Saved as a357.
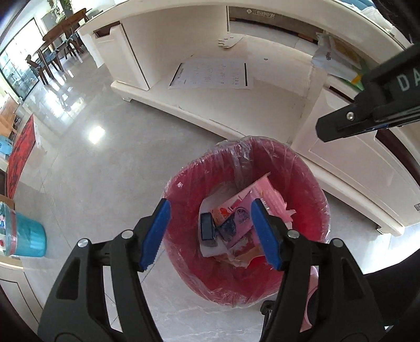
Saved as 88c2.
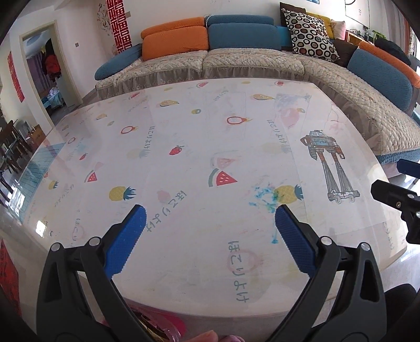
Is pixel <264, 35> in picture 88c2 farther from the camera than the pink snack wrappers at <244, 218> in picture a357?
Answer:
Yep
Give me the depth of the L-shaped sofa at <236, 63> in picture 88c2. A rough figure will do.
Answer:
37 inches
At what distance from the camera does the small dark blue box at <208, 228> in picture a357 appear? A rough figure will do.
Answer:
10 inches
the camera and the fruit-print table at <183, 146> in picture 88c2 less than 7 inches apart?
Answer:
Nope
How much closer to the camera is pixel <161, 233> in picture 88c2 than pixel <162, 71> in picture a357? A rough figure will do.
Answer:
12 inches
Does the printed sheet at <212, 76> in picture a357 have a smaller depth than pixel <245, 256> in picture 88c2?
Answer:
Nope
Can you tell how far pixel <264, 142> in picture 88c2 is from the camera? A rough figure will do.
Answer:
12 inches
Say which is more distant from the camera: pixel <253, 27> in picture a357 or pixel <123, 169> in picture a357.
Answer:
Pixel <253, 27> in picture a357
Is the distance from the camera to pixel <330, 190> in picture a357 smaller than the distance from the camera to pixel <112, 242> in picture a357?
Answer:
Nope
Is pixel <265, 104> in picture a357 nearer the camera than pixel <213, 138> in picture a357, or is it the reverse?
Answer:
Pixel <265, 104> in picture a357
